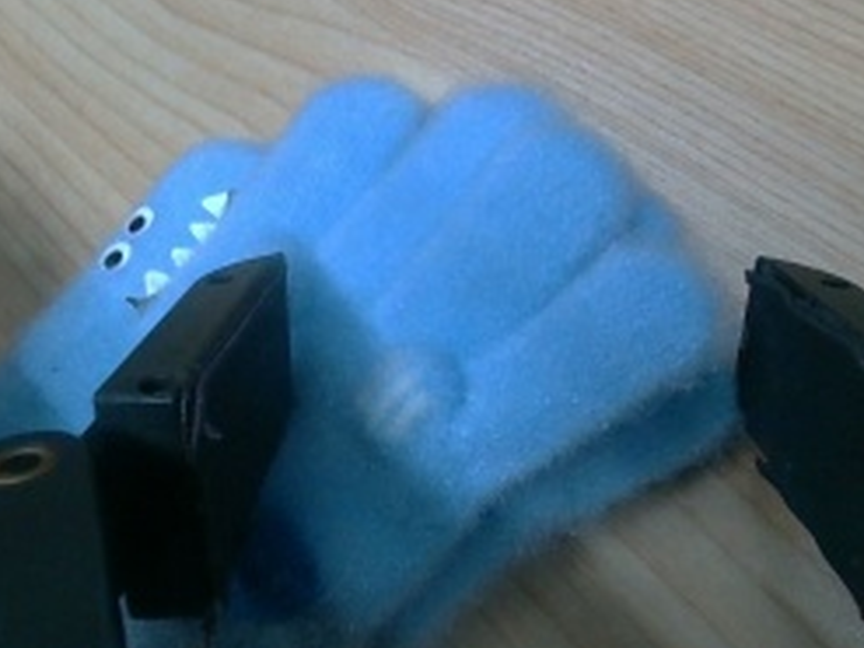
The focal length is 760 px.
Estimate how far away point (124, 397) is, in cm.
6.5
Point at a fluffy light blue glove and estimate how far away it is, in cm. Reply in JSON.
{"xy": [508, 348], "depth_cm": 9.5}
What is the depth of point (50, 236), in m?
0.14
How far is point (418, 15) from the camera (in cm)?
14.7
